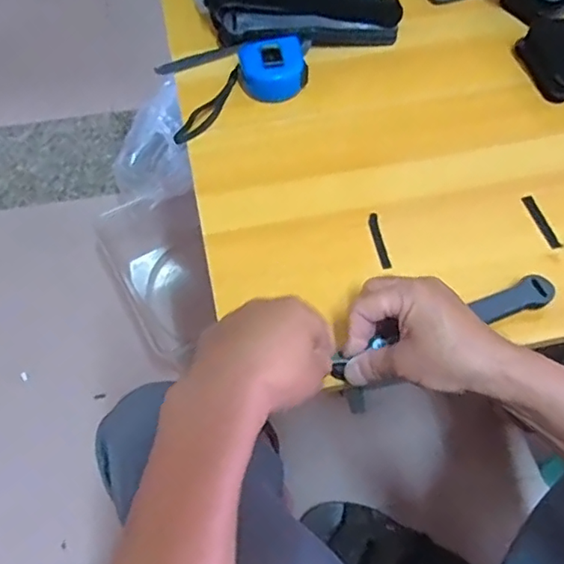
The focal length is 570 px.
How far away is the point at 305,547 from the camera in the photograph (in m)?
0.440

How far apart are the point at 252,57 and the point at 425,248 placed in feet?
0.912

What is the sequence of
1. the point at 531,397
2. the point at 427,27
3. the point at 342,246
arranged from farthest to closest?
the point at 427,27 > the point at 342,246 > the point at 531,397

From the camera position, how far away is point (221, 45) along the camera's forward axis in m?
0.663

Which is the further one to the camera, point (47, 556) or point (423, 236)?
point (47, 556)

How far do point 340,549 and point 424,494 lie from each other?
6.78 inches

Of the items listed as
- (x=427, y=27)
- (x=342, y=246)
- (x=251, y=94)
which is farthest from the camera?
(x=427, y=27)

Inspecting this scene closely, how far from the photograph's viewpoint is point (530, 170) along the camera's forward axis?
1.847 ft

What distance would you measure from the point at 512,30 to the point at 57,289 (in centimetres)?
84.1

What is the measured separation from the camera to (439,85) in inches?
25.33

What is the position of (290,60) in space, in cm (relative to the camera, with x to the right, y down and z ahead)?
(0.9, -23.4, 60.7)

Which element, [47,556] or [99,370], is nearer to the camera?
[47,556]

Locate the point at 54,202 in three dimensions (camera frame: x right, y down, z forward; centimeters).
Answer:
(-46.0, -16.1, 115.8)

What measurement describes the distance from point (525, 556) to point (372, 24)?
562mm

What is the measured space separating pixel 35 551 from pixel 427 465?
612 mm

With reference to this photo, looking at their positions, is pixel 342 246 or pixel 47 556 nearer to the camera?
pixel 342 246

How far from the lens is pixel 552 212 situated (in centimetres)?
54.1

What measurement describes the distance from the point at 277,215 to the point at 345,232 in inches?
2.59

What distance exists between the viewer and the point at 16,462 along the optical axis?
0.917 meters

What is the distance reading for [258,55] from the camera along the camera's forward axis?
60.8cm

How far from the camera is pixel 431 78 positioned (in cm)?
65.0

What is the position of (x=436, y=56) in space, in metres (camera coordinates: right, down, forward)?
(0.180, -0.262, 0.668)

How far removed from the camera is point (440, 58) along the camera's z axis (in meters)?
0.666
